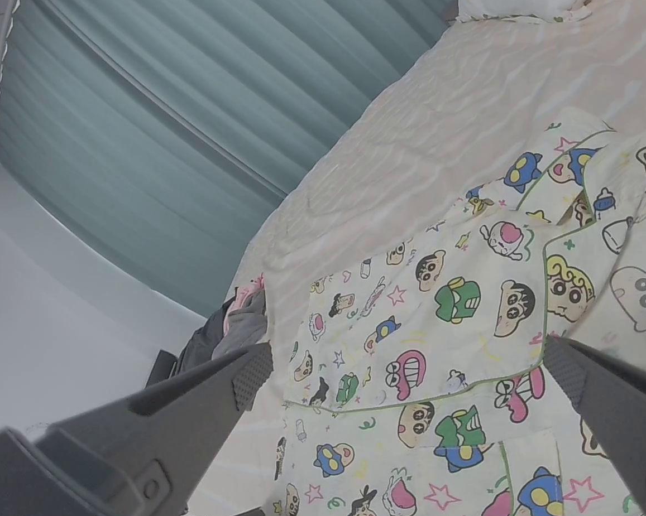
depth of the spot at pixel (297, 383)
(1) 45 centimetres
(2) 15 centimetres
(3) 26 centimetres
Answer: (1) 45 centimetres
I'd like the distance from the camera to the spot at pixel (226, 190).
(1) 180 centimetres
(2) 313 centimetres
Answer: (1) 180 centimetres
Can you tell me whether the spot at pixel (510, 140) or the spot at pixel (511, 279) is closer to the camera?
(1) the spot at pixel (511, 279)
(2) the spot at pixel (510, 140)
Answer: (1) the spot at pixel (511, 279)
Distance from camera to the spot at pixel (148, 251) minus distance to the spot at pixel (326, 398): what is it?
(1) 50 centimetres
(2) 188 centimetres
(3) 97 centimetres
Answer: (2) 188 centimetres
